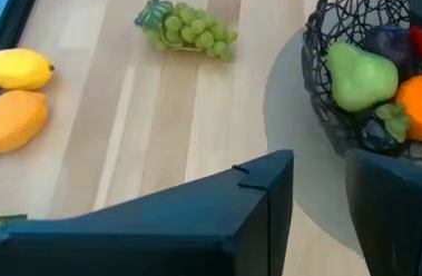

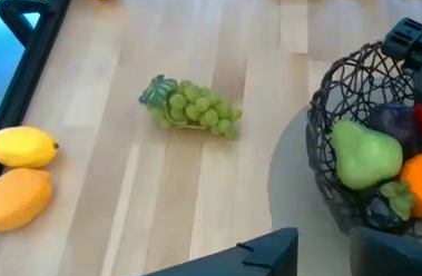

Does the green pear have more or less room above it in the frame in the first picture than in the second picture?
Less.
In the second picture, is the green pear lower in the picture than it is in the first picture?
Yes.
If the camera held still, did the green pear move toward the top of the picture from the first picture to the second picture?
No.
